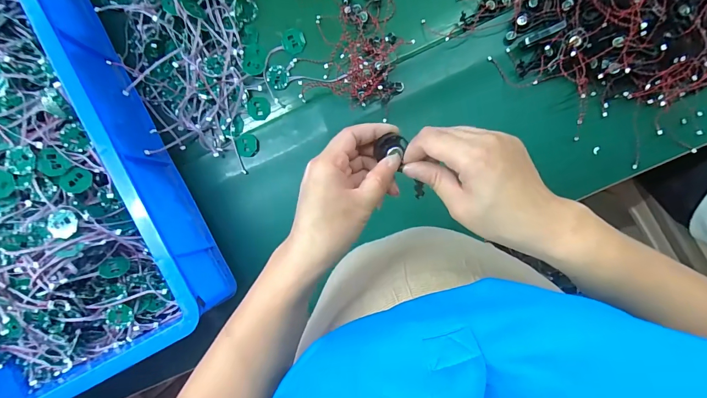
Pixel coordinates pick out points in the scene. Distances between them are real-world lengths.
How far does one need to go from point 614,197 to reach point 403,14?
2.346ft

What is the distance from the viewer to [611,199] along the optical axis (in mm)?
873

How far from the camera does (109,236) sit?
465 mm

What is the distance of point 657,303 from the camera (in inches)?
9.00

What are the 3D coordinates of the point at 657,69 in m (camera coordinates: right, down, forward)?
(0.404, -0.172, 0.468)

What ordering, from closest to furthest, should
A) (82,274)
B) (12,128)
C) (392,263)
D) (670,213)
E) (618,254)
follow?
(618,254) < (392,263) < (12,128) < (82,274) < (670,213)

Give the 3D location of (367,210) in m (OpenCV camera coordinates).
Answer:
(0.011, 0.009, 0.267)

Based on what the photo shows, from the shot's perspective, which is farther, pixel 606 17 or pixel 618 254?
pixel 606 17

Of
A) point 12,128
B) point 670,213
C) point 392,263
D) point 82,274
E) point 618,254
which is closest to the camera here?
point 618,254

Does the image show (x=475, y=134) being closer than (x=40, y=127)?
Yes

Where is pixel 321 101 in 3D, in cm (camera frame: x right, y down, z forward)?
(-5.0, -15.0, 54.6)

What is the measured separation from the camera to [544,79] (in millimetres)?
512

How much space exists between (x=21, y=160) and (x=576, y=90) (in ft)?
2.39

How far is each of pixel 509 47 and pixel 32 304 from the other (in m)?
0.73

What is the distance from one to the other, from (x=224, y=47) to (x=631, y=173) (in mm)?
642

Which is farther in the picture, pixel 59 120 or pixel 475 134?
pixel 59 120

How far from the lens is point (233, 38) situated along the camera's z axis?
1.762 feet

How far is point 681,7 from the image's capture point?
44.1 cm

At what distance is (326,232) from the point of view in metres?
0.25

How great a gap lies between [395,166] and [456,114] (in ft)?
1.11

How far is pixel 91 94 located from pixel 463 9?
52.2 centimetres

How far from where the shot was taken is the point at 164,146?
543 mm

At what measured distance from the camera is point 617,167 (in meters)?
0.52
